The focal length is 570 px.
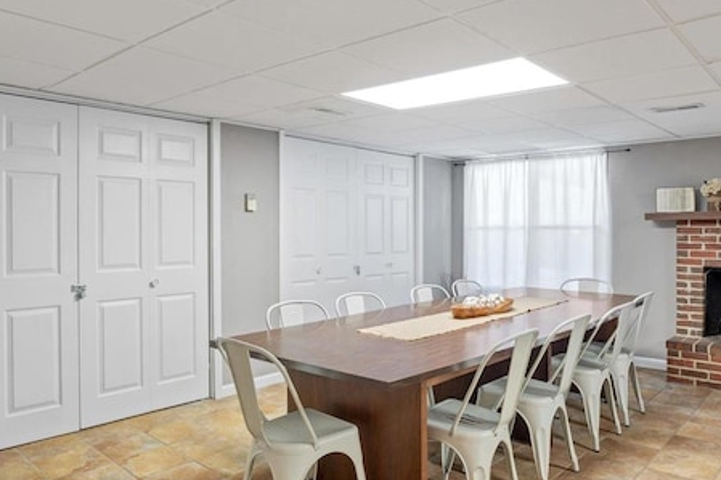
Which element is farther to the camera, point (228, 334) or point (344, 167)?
point (344, 167)

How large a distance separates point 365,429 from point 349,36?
1.77m

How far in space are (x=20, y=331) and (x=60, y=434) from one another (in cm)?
72

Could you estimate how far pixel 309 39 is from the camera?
8.20 ft

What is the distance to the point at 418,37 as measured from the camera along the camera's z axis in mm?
2443

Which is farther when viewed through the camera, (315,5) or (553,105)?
(553,105)

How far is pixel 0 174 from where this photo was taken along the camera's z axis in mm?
3459

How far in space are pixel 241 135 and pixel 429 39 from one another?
2.50 m

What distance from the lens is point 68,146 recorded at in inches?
147

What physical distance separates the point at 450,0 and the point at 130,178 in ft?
9.24

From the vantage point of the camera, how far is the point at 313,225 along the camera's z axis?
5.21 m

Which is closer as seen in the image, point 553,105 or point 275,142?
point 553,105

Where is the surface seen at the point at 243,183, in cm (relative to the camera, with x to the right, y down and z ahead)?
(-95, -46, 464)

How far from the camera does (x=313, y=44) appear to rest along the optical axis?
2563 mm

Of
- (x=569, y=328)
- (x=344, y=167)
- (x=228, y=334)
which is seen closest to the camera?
(x=569, y=328)

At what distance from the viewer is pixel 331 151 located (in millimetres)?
5349

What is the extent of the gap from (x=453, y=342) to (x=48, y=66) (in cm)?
252

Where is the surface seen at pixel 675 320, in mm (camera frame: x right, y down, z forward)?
(2915, 743, 5158)

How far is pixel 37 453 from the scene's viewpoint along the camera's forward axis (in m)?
3.47

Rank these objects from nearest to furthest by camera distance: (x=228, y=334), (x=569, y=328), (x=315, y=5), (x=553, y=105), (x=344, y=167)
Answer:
(x=315, y=5)
(x=569, y=328)
(x=553, y=105)
(x=228, y=334)
(x=344, y=167)

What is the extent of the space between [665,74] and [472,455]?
7.30ft

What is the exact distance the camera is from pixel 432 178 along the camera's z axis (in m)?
6.59

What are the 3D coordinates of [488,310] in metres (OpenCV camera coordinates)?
(0.84, 0.46, 3.66)
